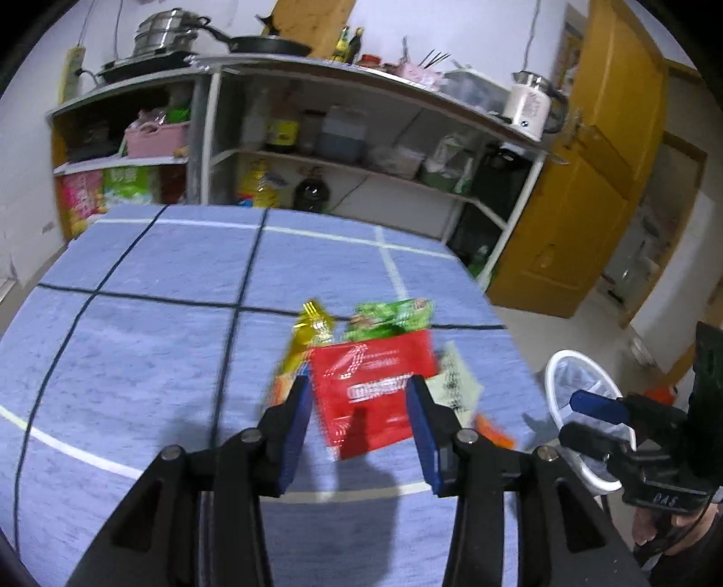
closer to viewer the surface at (255, 405) vs the surface at (358, 153): the surface at (255, 405)
farther from lens, the surface at (269, 426) or the surface at (148, 162): the surface at (148, 162)
camera depth of the surface at (136, 405): 13.4 cm
